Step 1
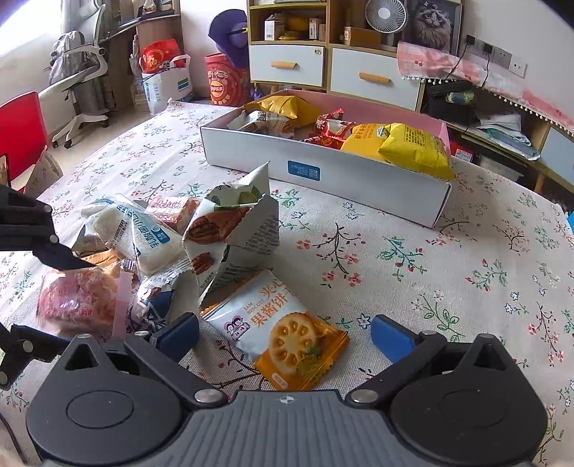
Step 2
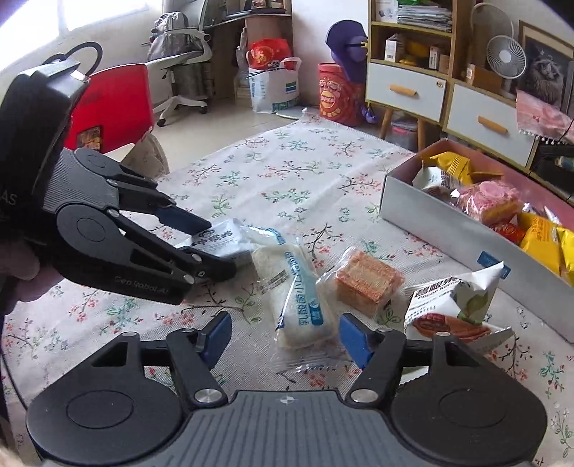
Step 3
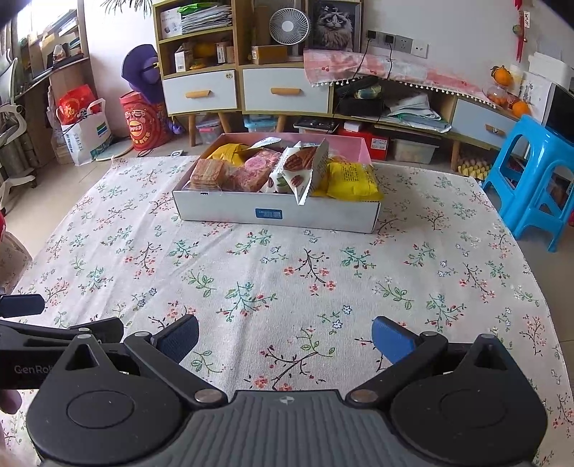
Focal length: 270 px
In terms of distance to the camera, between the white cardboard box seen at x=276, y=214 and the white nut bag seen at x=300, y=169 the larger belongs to the white cardboard box.
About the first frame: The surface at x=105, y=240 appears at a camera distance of 16.8 centimeters.
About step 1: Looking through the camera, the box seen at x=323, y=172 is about 22.5 centimeters away.
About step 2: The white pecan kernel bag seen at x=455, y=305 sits 11.7 centimeters from the camera.
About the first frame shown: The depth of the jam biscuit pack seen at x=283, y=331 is 13.6 centimeters.
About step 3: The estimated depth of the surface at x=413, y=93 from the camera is 92.5 centimeters.
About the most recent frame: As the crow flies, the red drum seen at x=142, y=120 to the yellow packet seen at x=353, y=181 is 138.8 centimeters.
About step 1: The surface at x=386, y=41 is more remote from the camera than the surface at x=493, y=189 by 52.5 centimeters.
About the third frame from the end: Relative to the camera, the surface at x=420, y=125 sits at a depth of 30.8 centimeters.
